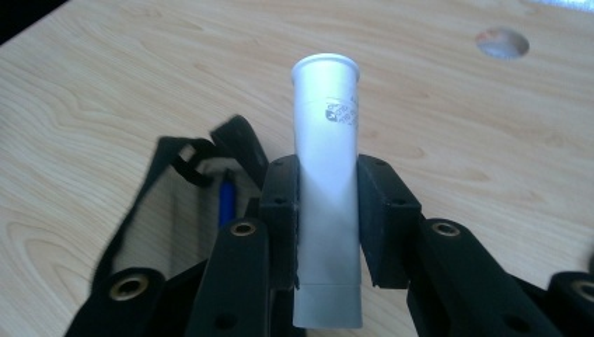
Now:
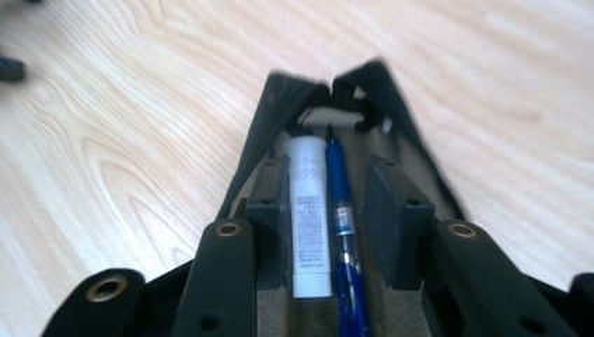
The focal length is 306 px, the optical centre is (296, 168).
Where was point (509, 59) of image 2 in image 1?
hidden
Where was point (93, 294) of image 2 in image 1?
on the gripper
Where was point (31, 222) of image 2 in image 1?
out of view
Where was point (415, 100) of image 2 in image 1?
[286, 138]
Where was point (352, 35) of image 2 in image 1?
[235, 99]
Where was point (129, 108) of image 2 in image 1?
[52, 190]
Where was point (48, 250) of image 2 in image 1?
out of view
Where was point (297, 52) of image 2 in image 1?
[193, 119]
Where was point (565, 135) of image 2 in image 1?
[396, 143]
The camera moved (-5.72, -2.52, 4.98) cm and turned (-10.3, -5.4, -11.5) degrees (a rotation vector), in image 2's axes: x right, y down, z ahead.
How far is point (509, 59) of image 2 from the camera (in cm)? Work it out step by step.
In image 1: hidden, so can't triangulate
Depth ~ 22.0 cm
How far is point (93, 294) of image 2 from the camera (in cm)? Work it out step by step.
In image 1: it moves with the camera, so can't triangulate
Depth ~ 5.5 cm
